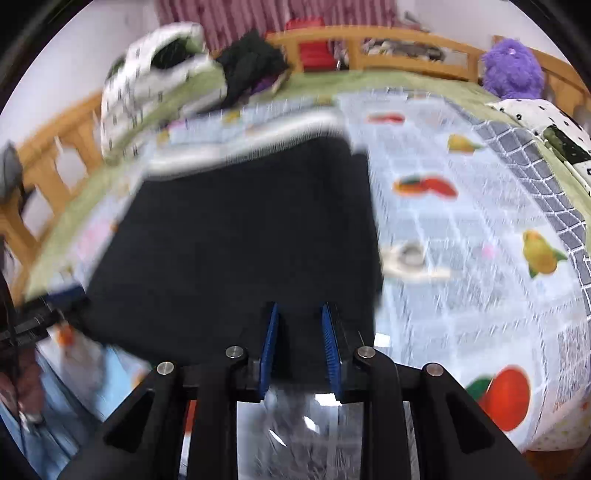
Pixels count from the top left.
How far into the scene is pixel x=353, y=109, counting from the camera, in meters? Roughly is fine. I'd say 0.42 m.
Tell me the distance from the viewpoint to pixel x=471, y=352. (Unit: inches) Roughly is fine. 5 in from the camera.
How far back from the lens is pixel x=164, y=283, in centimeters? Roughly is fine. About 17 cm from the camera.
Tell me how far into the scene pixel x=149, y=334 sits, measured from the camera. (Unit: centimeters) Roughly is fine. It's 14 cm away.
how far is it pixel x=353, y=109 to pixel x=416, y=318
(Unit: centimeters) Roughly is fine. About 45 cm.
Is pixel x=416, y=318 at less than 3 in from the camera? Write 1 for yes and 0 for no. 0
